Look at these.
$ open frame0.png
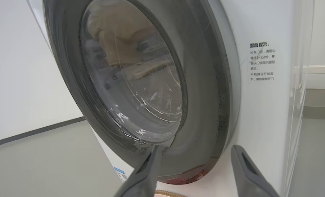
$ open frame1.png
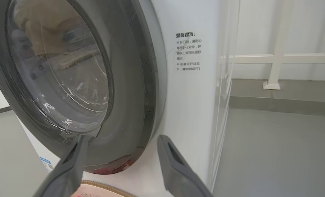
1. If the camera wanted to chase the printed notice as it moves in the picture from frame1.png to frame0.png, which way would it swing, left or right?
right
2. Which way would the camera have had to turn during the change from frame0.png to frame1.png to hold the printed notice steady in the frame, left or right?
left
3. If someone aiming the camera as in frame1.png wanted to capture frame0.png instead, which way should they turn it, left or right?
left
